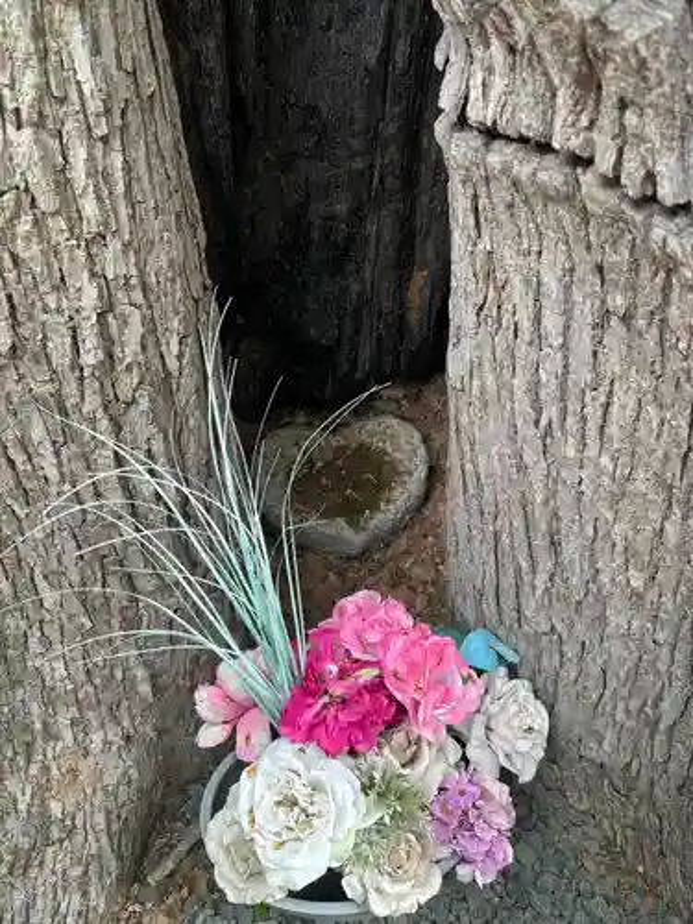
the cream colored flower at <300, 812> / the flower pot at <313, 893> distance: 10 cm
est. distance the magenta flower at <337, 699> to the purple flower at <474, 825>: 13 cm
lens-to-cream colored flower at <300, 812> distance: 107 cm
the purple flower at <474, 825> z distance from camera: 113 cm
